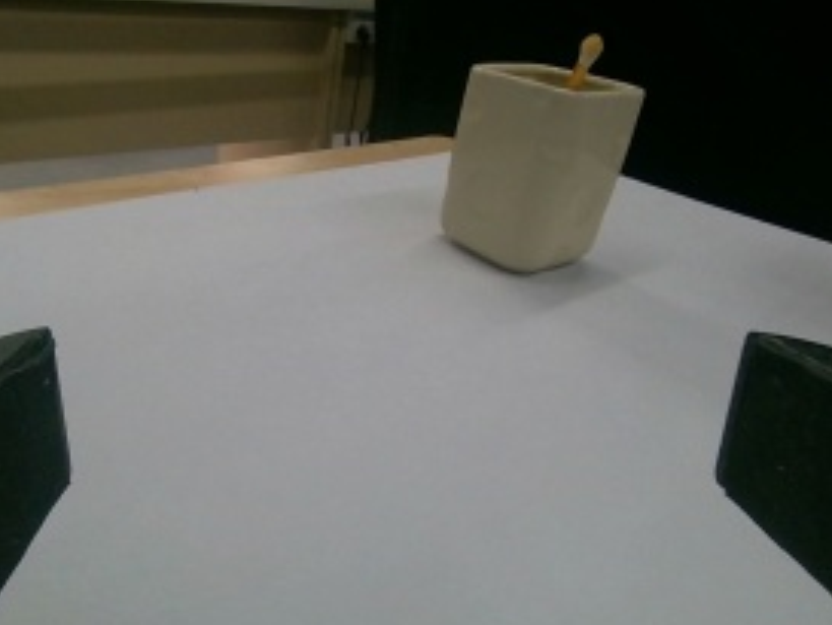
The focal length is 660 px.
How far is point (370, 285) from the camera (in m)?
0.373
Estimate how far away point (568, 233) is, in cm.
39.5
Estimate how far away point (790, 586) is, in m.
0.218
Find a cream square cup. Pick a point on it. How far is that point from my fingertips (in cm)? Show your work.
Where the fingertips would meet: at (382, 356), depth ~ 11.2 cm
Cream square cup: at (544, 135), depth ~ 35.9 cm
Ahead = object depth - fingertip depth = 35.9 - 11.2 = 24.7 cm
Right of the fingertips ~ 11.0 cm
Down from the fingertips ~ -11.6 cm
Straight-line distance = sqrt(ahead**2 + right**2 + down**2) = sqrt(24.7**2 + 11.0**2 + (-11.6)**2) = 29.4 cm
